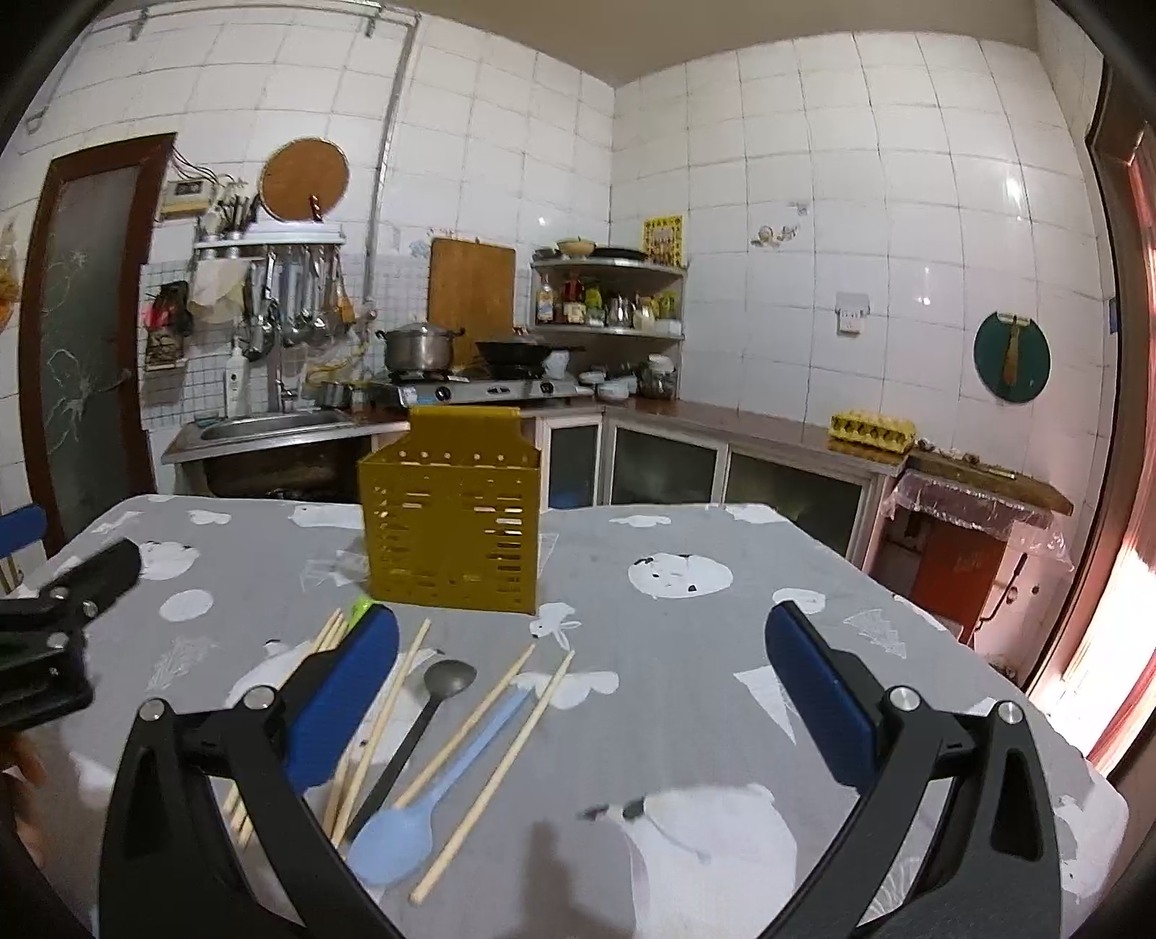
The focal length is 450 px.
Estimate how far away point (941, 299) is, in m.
1.156
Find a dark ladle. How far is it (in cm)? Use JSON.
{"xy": [427, 714], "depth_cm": 24.0}
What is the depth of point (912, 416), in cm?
133.9
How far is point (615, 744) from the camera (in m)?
0.233
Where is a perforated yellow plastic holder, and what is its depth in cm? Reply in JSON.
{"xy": [452, 534], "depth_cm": 35.0}
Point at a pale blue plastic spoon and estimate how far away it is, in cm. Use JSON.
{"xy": [427, 802], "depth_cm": 17.6}
